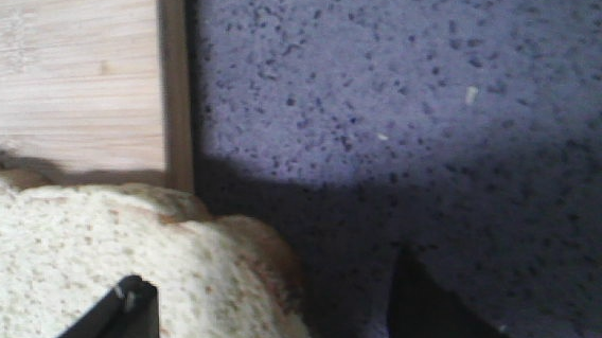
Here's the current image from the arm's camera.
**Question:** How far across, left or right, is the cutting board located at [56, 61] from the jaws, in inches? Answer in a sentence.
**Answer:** With respect to the gripper tips, the lateral displacement of the cutting board located at [56, 61] is 2.9 inches left.

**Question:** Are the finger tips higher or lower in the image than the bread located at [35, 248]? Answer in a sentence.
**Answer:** In the image, the finger tips appear lower than the bread located at [35, 248].

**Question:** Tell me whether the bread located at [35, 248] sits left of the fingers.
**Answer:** Yes

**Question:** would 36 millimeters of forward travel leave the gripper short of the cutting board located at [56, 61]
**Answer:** Yes

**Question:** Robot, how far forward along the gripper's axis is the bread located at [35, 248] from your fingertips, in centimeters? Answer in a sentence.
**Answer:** The approach depth from the fingertips to the bread located at [35, 248] is about 5.3 centimeters.

